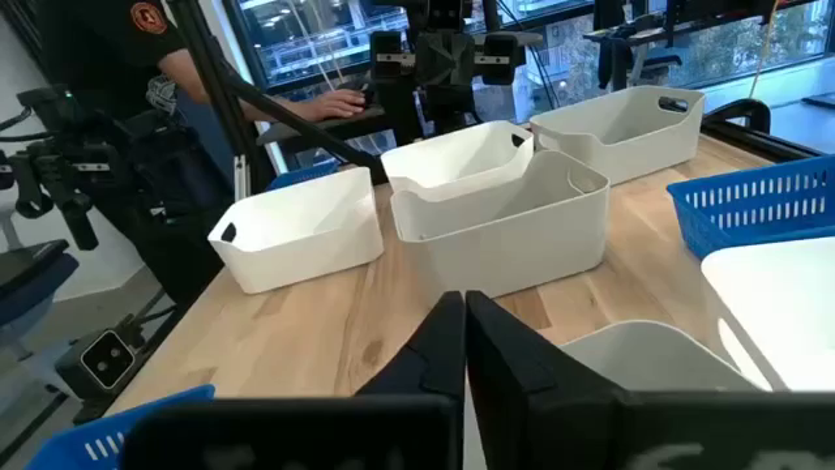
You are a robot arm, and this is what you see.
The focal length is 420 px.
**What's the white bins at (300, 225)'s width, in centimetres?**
18 cm.

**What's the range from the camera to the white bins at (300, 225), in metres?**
0.59 m.

